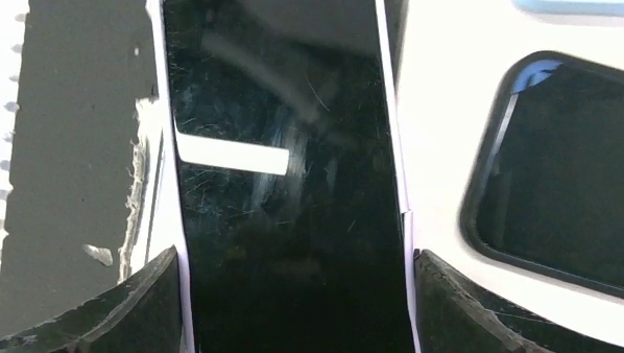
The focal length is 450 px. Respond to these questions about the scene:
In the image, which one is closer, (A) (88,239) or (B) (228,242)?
(B) (228,242)

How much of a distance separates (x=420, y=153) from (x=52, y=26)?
0.140 meters

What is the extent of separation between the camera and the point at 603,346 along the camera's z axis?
7.1 cm

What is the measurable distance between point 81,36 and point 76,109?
0.026m

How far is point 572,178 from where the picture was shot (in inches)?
6.21

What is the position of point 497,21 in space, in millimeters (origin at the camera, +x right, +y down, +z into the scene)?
(67, -56, 167)

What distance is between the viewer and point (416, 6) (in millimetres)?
168

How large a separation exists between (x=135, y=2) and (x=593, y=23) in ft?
0.539

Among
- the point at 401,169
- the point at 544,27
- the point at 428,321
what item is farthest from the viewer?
the point at 544,27

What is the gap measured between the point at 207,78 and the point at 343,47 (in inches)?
1.73

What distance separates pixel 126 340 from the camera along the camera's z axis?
8.8cm

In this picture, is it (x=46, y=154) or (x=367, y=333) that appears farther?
(x=46, y=154)

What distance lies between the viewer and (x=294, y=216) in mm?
139

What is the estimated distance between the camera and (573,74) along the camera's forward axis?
15.8cm

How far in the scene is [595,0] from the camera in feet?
0.514

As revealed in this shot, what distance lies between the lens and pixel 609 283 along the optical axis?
15.8 centimetres

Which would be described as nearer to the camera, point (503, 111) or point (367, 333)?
point (367, 333)

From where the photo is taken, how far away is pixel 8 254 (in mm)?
162

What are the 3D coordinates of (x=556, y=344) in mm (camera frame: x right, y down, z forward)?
(39, 27, 70)

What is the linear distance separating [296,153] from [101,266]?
0.086 m

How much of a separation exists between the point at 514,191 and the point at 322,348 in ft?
0.281

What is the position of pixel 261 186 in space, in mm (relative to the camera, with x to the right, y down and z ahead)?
(-16, 3, 139)

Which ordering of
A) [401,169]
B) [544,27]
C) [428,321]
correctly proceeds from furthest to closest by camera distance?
[544,27], [401,169], [428,321]
